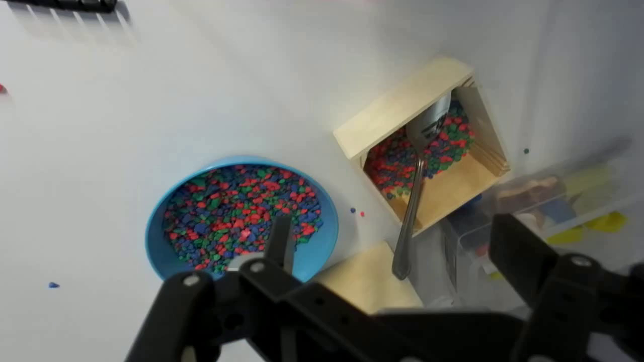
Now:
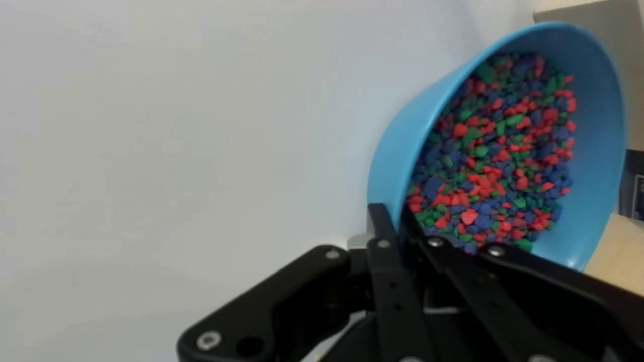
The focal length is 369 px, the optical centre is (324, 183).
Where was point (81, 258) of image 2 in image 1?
[40, 225]
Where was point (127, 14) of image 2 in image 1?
[52, 134]
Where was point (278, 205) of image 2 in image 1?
[142, 215]
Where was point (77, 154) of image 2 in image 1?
[34, 186]
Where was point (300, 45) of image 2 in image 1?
[148, 145]
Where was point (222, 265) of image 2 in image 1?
[111, 236]
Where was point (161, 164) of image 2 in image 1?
[75, 193]
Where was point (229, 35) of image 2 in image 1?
[106, 141]
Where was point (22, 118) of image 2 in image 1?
[9, 172]
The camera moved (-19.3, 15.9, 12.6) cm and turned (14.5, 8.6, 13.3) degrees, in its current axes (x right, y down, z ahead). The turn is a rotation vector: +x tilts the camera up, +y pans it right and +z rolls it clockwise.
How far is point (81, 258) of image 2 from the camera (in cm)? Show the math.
Same point in image 1: (40, 225)
Lens distortion: small
Corrected for the turn = (40, 225) rotated by (-14.5, -8.6, -13.3) degrees = (-61, 430)
Shift in y = 430 - 258 = 172 px
Pixels from centre = 430 - 183 = 247 px
Depth = (focal length × move down - pixels from centre × move ahead) / shift = (369 × 15.9 - 247 × 12.6) / 172 = (5867.1 - 3112.2) / 172 = 2754.9 / 172 = 16.0 cm
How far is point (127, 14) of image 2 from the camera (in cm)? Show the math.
Same point in image 1: (52, 134)
Lens distortion: small
Corrected for the turn = (52, 134) rotated by (-14.5, -8.6, -13.3) degrees = (-46, 309)
Shift in y = 309 - 14 = 295 px
Pixels from centre = 309 - 183 = 126 px
Depth = (focal length × move down - pixels from centre × move ahead) / shift = (369 × 15.9 - 126 × 12.6) / 295 = (5867.1 - 1587.6) / 295 = 4279.5 / 295 = 14.5 cm
